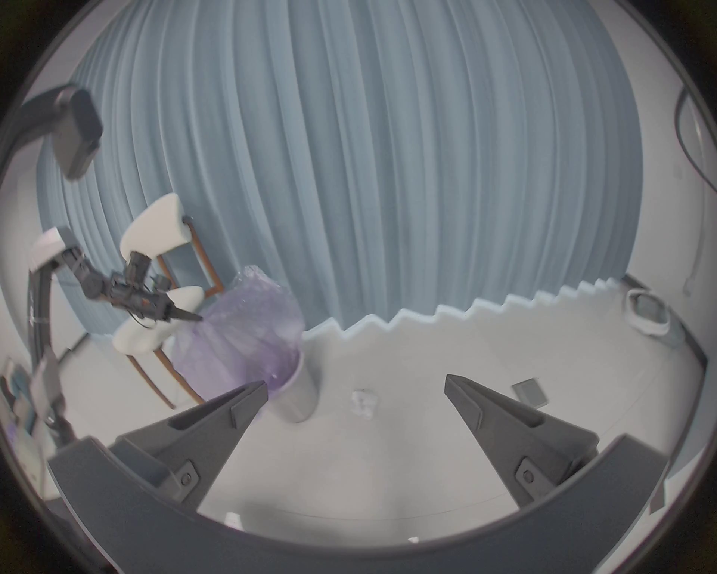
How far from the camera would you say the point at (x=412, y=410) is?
~55.8 cm

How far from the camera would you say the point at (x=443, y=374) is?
~65.3 cm

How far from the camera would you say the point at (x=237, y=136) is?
~49.5 cm

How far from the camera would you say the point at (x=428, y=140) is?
~51.2 cm

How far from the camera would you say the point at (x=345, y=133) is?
~54.5 cm

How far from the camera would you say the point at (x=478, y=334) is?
~74.1 cm

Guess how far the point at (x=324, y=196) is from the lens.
~62.4 cm

